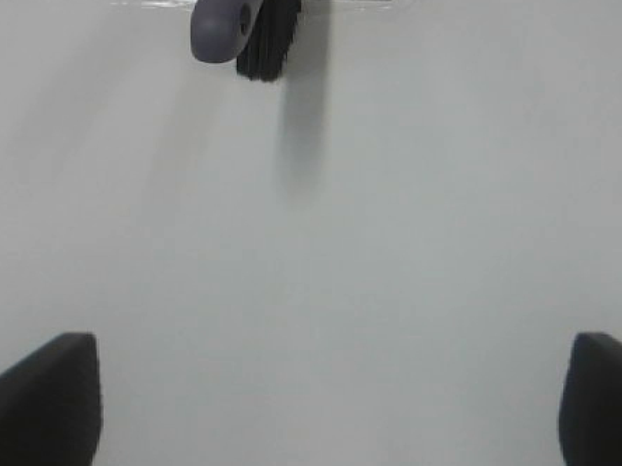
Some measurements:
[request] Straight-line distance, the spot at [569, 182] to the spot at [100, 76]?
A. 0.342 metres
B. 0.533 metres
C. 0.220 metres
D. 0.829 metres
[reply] A
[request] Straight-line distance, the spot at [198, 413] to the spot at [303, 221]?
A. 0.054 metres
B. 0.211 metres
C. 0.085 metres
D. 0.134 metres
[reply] D
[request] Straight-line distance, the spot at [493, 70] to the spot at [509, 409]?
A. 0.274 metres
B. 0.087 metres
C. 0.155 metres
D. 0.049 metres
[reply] A
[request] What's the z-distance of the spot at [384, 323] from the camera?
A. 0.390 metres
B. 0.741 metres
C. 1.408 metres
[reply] A
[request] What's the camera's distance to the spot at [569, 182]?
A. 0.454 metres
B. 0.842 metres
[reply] A
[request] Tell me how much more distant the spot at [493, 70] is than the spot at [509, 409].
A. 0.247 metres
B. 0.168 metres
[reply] B
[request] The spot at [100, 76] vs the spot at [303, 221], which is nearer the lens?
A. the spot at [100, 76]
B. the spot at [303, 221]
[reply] B
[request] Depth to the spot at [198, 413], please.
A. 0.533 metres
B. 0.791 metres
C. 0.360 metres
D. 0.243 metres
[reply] C
